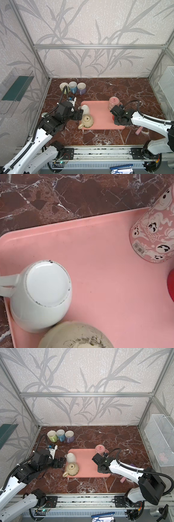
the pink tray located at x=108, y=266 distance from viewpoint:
37.8 centimeters
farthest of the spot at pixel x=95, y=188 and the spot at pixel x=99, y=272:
The spot at pixel x=95, y=188
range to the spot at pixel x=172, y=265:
42.7 centimeters
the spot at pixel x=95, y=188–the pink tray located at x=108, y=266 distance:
16.6 centimeters
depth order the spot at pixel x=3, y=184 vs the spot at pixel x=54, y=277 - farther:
The spot at pixel x=3, y=184
